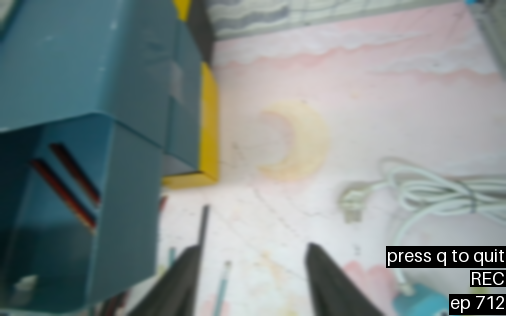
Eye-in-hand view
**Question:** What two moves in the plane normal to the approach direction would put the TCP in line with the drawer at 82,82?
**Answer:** 13.1 centimeters left / 7.3 centimeters up

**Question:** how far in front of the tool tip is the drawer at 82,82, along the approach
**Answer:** 8.2 centimeters

